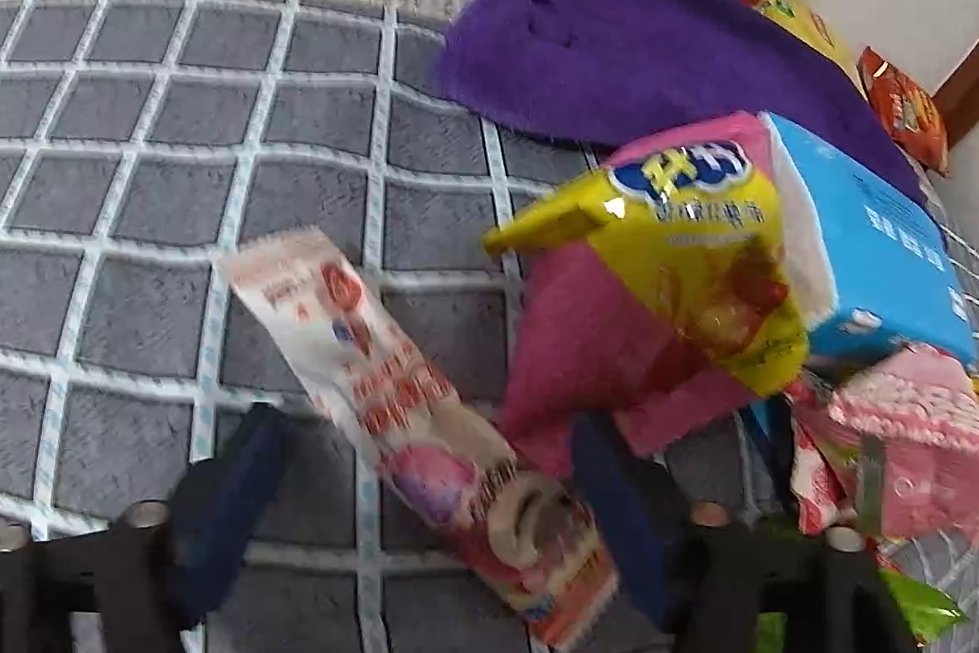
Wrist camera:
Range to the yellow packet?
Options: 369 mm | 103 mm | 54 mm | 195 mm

103 mm

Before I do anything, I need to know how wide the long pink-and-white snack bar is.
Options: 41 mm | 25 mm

25 mm

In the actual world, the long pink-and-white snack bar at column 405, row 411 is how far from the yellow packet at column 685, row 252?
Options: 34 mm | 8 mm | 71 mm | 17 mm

71 mm

